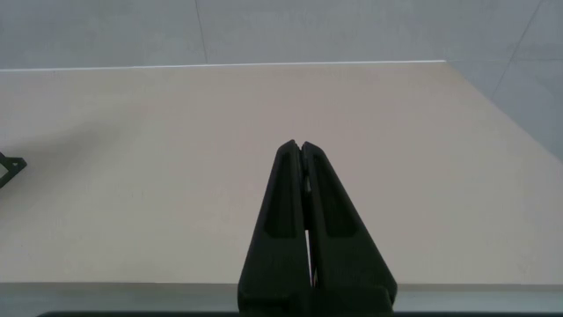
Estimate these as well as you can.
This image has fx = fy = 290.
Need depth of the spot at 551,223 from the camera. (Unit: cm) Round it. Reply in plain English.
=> The depth of the spot at 551,223 is 35 cm.
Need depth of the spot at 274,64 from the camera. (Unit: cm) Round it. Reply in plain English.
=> The depth of the spot at 274,64 is 70 cm.
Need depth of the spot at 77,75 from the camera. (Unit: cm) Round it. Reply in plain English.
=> The depth of the spot at 77,75 is 69 cm.
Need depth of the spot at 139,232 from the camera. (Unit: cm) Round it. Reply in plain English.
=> The depth of the spot at 139,232 is 35 cm.
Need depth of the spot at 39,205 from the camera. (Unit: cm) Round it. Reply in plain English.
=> The depth of the spot at 39,205 is 40 cm.
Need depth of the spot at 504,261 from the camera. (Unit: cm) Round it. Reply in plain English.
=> The depth of the spot at 504,261 is 32 cm.
